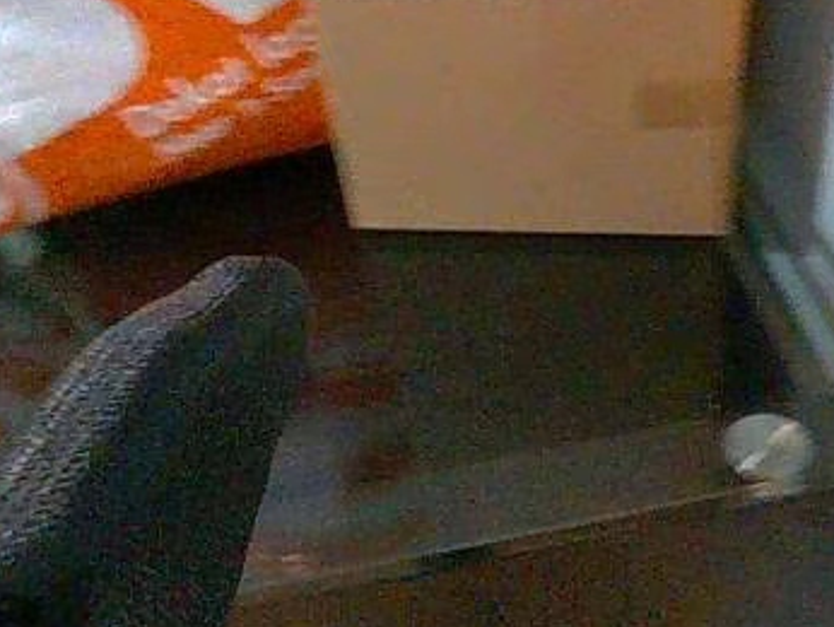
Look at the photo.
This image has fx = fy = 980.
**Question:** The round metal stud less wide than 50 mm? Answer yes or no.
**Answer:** Yes.

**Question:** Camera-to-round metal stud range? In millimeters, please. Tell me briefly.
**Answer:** 354 mm, roughly.

